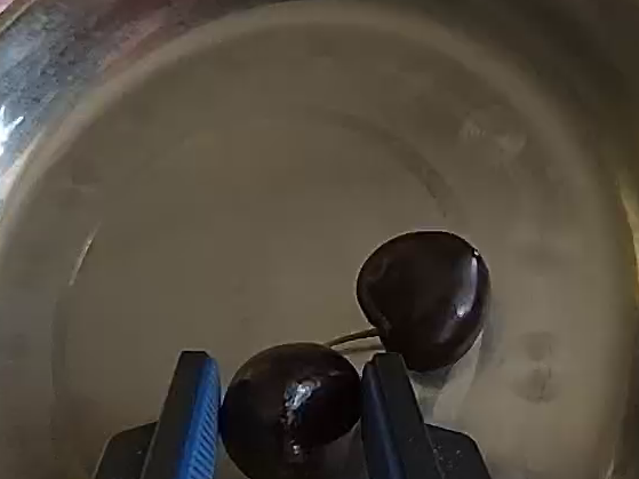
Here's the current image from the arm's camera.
### To be horizontally centred in the wrist-camera photo, does the dark cherry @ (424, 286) need to move right or left?
Left

### Hey, quick question: would the dark cherry be too wide for the gripper if the fingers open to 0.01 metres?
Yes

